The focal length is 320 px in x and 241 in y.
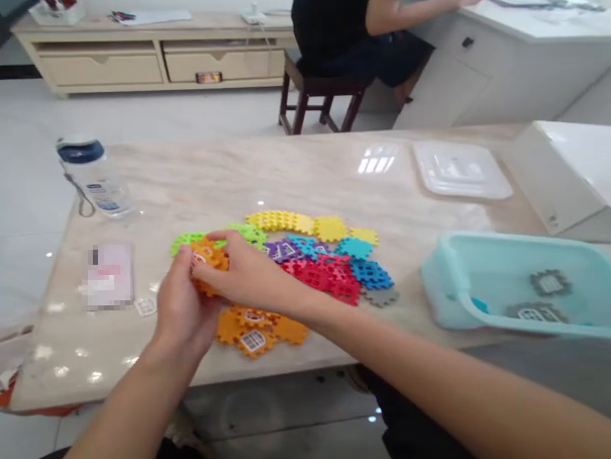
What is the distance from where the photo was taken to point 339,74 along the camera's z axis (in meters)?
1.082

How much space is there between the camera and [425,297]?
57.9cm

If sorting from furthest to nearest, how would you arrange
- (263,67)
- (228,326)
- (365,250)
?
(263,67) > (365,250) > (228,326)

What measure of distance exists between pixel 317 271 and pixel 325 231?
0.128 m

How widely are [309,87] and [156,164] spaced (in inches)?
29.05

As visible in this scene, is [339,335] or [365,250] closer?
[339,335]

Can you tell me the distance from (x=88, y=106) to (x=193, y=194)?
5.268 feet

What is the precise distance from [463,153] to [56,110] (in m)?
2.002

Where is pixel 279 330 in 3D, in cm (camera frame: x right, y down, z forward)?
(-4.2, 19.8, 48.6)

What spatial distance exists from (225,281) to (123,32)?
1757 mm

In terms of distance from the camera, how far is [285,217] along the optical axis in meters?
0.632

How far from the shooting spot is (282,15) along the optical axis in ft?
4.951

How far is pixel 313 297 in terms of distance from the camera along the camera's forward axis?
0.299 meters

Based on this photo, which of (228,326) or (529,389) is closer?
(529,389)

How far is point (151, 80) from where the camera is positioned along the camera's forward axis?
5.097 ft

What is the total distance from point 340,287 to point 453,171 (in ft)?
1.695

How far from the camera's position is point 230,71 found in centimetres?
169.3

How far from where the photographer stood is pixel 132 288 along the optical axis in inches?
19.76

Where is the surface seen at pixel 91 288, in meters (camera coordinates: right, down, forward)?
(-0.353, 0.131, 0.488)

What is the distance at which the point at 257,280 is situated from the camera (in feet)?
1.022

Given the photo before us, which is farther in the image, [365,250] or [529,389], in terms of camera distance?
[365,250]

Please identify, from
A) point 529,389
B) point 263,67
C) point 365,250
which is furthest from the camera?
point 263,67

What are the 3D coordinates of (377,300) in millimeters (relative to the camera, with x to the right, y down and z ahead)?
(111, 150, 553)
